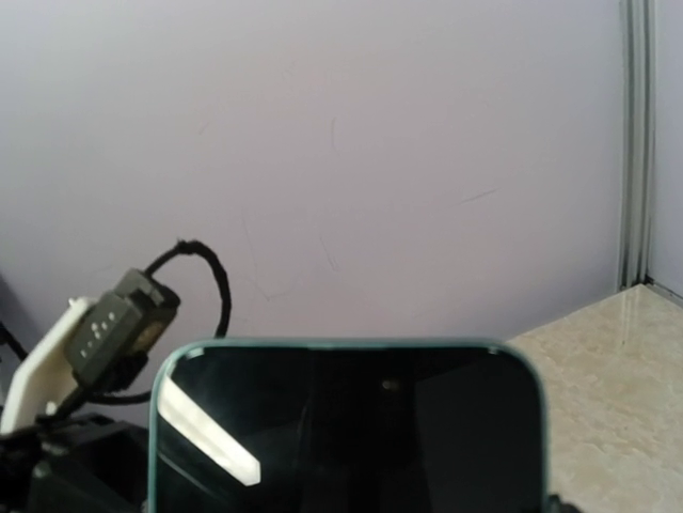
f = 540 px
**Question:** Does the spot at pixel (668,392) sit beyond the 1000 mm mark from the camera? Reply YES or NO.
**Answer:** NO

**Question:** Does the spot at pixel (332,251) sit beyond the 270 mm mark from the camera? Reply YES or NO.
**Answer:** YES

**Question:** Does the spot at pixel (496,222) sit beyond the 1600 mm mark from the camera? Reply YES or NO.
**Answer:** NO

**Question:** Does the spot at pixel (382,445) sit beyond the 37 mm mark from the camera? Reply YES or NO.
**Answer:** YES

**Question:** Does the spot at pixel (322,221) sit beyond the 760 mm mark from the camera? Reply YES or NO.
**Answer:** NO

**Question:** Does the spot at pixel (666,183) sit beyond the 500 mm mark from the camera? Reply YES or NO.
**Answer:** YES

